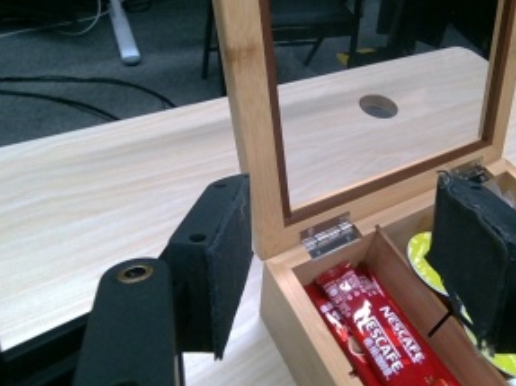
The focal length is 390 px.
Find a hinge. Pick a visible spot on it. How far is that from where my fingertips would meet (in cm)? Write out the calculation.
Where the fingertips would meet: at (344, 212), depth ≈ 11.4 cm
Hinge: at (331, 234), depth ≈ 25.3 cm
Forward = object depth − fingertip depth = 25.3 − 11.4 = 13.9 cm
Right of the fingertips ≈ 0.4 cm
Down from the fingertips ≈ 2.3 cm
Distance = √(forward² + right² + down²) = √(13.9² + 0.4² + 2.3²) = 14.1 cm
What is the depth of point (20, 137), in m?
1.205
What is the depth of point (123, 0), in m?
1.899
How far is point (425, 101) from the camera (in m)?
0.270
